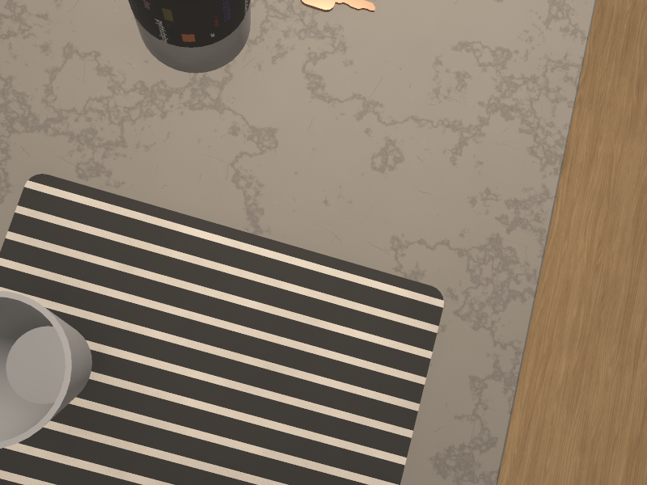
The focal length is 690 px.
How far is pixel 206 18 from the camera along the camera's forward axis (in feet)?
1.283

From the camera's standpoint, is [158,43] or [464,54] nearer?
[158,43]

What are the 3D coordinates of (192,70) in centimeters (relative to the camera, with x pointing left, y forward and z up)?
(8.7, 45.9, 11.5)

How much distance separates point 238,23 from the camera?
42.4 cm

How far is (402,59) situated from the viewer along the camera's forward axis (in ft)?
1.575

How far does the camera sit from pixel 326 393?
0.436 m

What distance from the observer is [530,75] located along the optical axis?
0.488 metres

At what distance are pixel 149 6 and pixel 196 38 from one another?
3.8 centimetres

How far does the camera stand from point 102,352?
1.397 ft

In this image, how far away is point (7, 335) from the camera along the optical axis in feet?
1.322

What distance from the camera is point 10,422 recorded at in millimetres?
365

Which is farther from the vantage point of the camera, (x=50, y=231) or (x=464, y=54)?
(x=464, y=54)

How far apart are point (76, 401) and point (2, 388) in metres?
0.043

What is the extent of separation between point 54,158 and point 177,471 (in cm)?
21.4

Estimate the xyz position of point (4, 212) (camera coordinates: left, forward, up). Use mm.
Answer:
(203, 435, 19)

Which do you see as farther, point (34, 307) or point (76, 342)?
point (76, 342)

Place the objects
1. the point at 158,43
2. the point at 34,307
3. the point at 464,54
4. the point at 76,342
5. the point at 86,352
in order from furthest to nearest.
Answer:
the point at 464,54 → the point at 158,43 → the point at 86,352 → the point at 76,342 → the point at 34,307

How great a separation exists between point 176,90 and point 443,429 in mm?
284

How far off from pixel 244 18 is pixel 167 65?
0.216 ft

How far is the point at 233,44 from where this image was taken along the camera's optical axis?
44.5 cm

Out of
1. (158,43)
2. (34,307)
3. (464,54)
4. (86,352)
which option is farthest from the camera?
(464,54)

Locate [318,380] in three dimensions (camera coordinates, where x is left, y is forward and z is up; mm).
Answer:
(3, 437, -88)

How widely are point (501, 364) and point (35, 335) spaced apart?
11.67 inches
